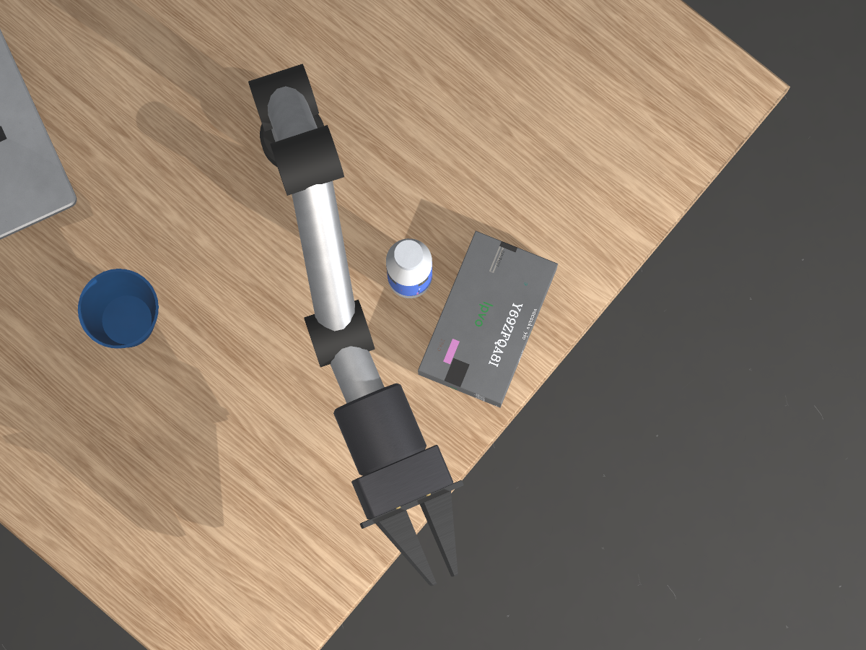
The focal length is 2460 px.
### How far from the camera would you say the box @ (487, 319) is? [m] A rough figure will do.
2.6 m.

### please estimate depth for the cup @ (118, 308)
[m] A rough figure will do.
2.7 m.

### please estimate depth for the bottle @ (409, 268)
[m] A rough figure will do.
2.6 m.

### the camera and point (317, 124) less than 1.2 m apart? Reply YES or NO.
NO.

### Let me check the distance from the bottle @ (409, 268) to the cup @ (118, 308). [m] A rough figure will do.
0.3 m.

